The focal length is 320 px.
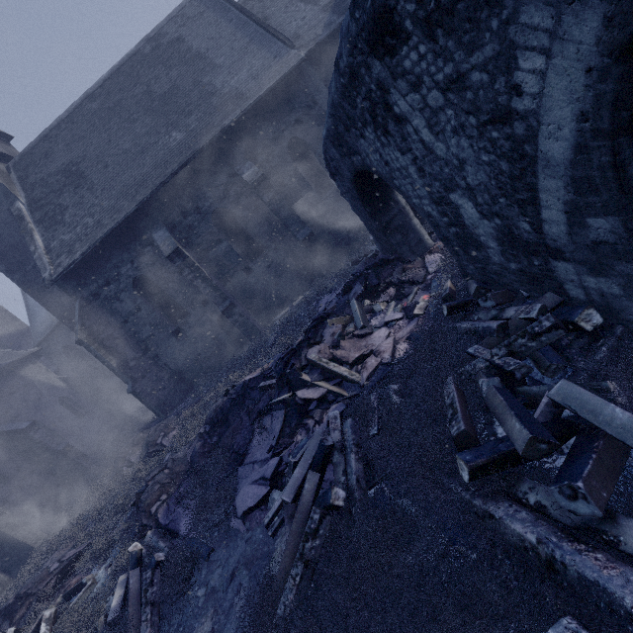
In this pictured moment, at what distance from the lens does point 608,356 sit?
3002 mm

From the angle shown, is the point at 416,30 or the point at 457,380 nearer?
the point at 416,30

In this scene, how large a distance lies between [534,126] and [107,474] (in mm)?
16510

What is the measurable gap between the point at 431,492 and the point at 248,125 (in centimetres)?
1395

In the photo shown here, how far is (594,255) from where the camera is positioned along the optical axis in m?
2.85

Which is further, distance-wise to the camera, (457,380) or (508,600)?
(457,380)

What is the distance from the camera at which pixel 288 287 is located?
14.4 metres

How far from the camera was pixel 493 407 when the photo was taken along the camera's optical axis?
335cm

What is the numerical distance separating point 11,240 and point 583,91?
776 inches

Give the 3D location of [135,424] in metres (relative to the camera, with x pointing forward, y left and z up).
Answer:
(16.16, 9.21, -5.53)

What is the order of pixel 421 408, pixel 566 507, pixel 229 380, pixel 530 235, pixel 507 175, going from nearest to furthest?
1. pixel 566 507
2. pixel 507 175
3. pixel 530 235
4. pixel 421 408
5. pixel 229 380

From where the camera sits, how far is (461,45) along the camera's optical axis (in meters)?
2.47

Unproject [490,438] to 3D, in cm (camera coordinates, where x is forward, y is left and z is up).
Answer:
(339, -186, -131)

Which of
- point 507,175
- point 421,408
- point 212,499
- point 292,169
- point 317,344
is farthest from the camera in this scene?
point 292,169

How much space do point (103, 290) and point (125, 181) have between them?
4.54 metres

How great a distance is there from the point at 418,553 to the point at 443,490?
2.24 ft

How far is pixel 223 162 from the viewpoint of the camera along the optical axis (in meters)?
12.8

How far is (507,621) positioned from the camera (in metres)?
2.30

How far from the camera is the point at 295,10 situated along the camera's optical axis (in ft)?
44.5

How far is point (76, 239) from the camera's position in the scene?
12.7 m

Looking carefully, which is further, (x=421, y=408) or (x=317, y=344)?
(x=317, y=344)

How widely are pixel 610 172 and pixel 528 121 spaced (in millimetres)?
695

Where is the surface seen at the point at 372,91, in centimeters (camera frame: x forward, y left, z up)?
(389, -69, 277)
